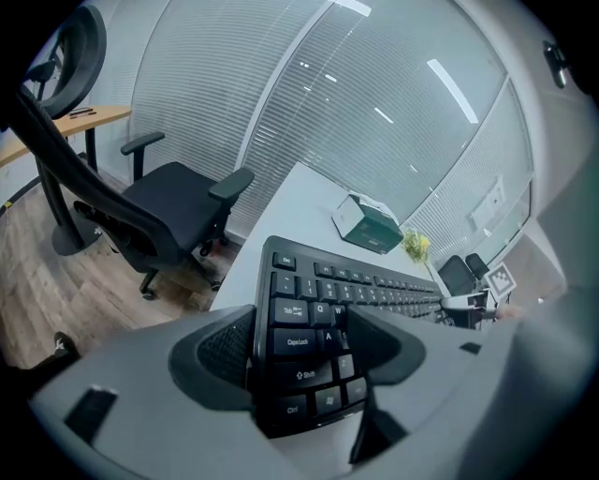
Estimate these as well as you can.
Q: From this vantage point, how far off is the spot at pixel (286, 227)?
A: about 22.5 cm
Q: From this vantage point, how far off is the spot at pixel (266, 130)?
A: about 59.2 cm
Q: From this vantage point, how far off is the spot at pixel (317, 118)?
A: about 54.4 cm
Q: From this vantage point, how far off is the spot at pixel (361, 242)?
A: about 29.1 cm
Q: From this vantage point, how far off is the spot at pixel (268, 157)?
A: about 67.5 cm
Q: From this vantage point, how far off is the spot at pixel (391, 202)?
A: about 75.4 cm
